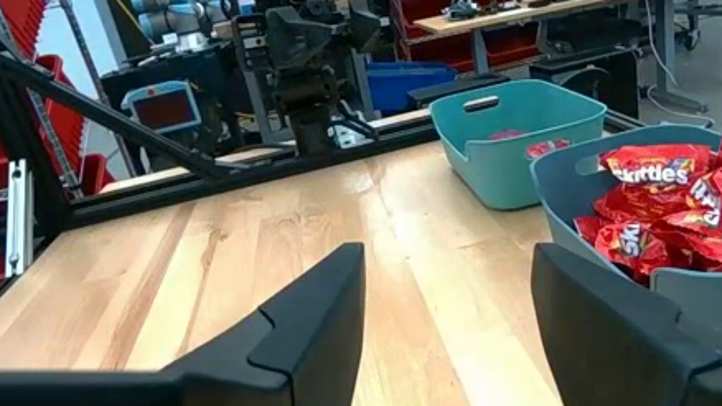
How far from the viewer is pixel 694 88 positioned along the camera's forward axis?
3137 millimetres

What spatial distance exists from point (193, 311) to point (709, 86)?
3596 mm

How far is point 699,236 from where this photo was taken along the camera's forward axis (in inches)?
12.31

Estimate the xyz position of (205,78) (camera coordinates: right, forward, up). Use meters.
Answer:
(-0.872, 3.032, 0.704)

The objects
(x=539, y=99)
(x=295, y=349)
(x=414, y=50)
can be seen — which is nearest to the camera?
(x=295, y=349)

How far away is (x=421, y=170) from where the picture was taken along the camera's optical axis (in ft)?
2.199

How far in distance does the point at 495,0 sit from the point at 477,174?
10.073 feet

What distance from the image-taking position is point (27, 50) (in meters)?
1.521

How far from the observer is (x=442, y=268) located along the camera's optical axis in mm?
453

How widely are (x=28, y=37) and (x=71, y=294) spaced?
1.312m

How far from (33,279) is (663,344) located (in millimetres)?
688

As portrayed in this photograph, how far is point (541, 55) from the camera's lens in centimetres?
325.1

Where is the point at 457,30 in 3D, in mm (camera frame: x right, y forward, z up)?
(526, 2815, 938)

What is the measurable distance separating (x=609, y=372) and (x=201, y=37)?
10.789 feet

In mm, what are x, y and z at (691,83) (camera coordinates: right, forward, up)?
(2123, 3213, 765)

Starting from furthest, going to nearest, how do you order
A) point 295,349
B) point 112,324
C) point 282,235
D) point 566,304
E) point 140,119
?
point 140,119
point 282,235
point 112,324
point 566,304
point 295,349

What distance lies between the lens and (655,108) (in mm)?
3032

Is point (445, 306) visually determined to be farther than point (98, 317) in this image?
No

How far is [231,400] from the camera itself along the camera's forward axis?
4.5cm

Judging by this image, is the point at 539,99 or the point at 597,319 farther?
the point at 539,99

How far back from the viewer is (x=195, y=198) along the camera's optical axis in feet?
2.482

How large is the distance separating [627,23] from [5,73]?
3.110 metres

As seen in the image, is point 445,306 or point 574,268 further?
point 445,306
